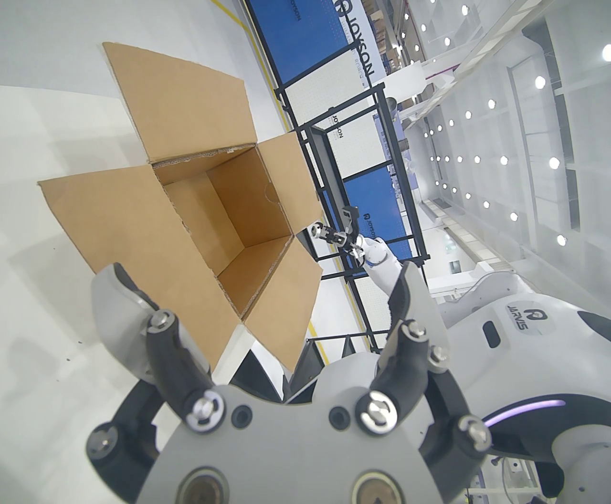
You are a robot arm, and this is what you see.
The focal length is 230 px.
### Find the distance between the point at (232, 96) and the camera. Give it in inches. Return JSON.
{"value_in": 15.7}

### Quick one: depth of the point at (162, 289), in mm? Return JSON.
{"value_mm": 212}

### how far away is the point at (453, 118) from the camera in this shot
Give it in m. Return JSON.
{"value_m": 4.861}

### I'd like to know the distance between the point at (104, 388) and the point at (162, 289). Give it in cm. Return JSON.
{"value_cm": 20.3}

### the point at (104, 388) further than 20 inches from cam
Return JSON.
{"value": false}

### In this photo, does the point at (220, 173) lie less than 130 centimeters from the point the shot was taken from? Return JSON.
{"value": true}

